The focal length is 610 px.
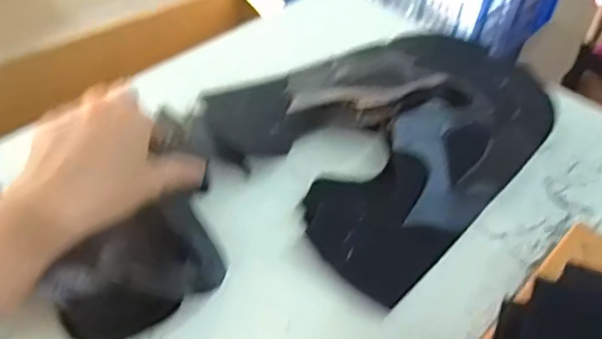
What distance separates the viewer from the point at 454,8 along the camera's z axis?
4.896ft

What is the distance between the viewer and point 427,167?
0.507 m

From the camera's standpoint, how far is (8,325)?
40.2 cm

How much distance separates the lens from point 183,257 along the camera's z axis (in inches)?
16.24

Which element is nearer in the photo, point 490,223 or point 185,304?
point 185,304

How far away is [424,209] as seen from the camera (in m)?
0.491

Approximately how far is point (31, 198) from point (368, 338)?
232 millimetres

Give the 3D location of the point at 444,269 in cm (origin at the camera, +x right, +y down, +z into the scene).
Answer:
(10.9, 7.6, 46.5)

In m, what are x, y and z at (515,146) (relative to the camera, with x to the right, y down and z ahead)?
(0.193, -0.021, 0.550)

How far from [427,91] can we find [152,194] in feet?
0.943

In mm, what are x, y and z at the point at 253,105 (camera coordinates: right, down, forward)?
(-45, -61, 578)

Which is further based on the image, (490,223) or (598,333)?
(490,223)

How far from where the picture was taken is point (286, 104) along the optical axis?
1.884 ft

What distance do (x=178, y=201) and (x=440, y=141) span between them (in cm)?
23.0

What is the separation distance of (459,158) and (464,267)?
0.331 ft

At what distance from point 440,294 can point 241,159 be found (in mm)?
194

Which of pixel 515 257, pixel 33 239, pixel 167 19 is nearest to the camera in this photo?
pixel 33 239

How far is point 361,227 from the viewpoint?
18.52 inches

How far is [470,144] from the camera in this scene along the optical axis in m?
0.534

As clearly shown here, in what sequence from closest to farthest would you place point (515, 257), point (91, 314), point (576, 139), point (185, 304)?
point (91, 314)
point (185, 304)
point (515, 257)
point (576, 139)

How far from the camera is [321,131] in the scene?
0.551 m

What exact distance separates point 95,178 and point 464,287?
274mm

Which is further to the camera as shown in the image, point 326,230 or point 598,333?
point 326,230
